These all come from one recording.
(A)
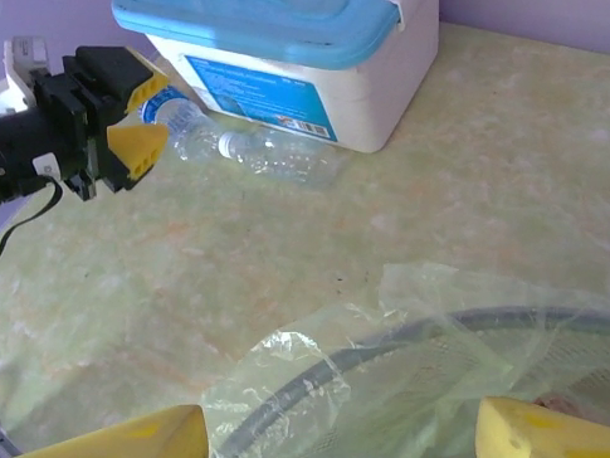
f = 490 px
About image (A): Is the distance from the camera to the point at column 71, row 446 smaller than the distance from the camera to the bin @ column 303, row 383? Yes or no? yes
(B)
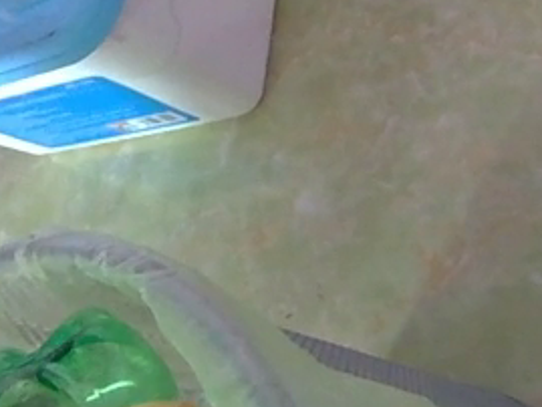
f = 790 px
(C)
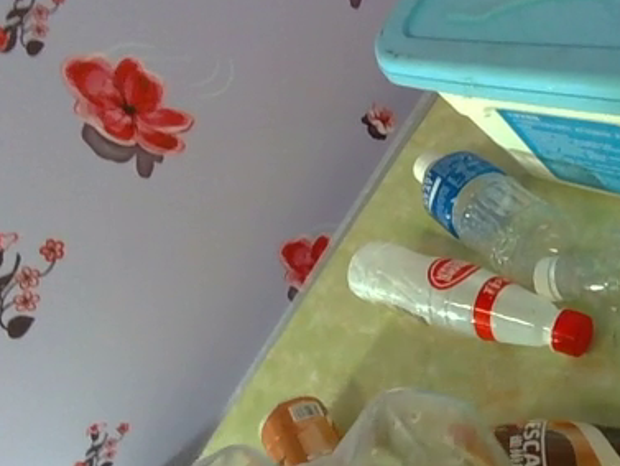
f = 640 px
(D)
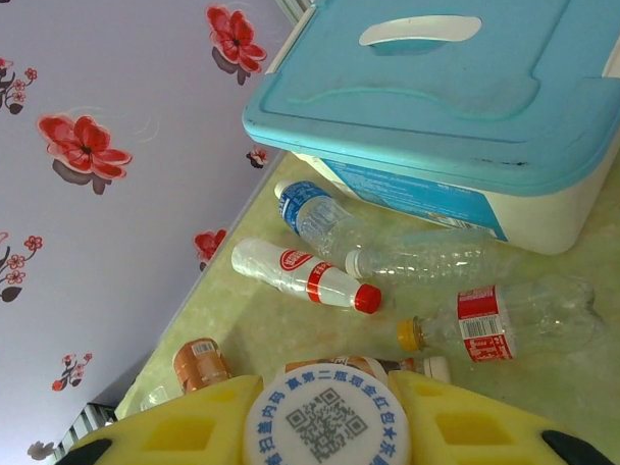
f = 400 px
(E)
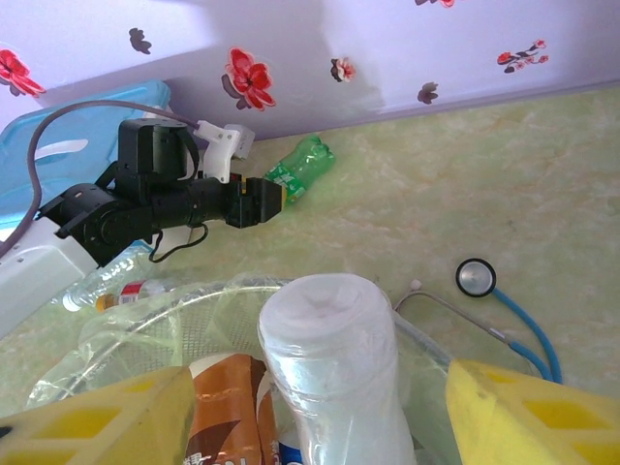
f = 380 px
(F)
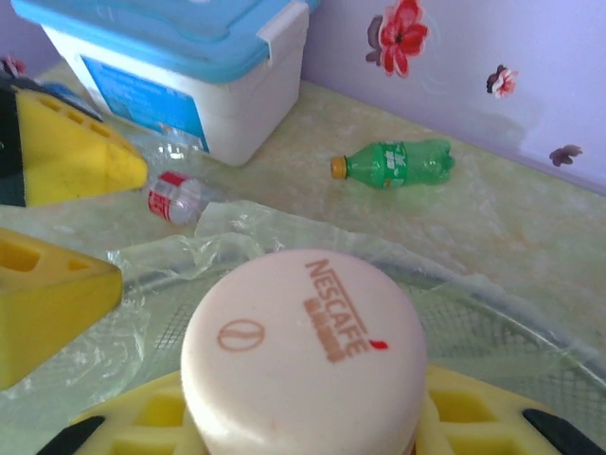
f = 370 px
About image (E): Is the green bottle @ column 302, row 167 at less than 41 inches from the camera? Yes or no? yes
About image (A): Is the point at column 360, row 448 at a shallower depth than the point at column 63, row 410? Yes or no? yes
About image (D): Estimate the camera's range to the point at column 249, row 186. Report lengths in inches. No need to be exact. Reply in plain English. The range from the camera to the point at column 249, row 186 is 28 inches.
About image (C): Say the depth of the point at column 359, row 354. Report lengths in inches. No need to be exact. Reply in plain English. From the lens, the point at column 359, row 354 is about 22 inches away.
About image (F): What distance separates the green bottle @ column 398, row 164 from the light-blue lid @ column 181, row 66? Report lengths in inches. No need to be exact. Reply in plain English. The light-blue lid @ column 181, row 66 lies at a distance from the green bottle @ column 398, row 164 of about 11 inches.
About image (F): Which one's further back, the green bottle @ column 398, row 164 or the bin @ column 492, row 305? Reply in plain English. Looking at the green bottle @ column 398, row 164 and the bin @ column 492, row 305, the one further back is the green bottle.
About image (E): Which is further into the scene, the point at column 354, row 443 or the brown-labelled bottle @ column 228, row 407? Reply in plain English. Between the point at column 354, row 443 and the brown-labelled bottle @ column 228, row 407, the one lying at greater depth is the brown-labelled bottle @ column 228, row 407.
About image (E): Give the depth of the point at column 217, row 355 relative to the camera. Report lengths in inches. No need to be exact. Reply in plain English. The point at column 217, row 355 sits 10 inches from the camera.
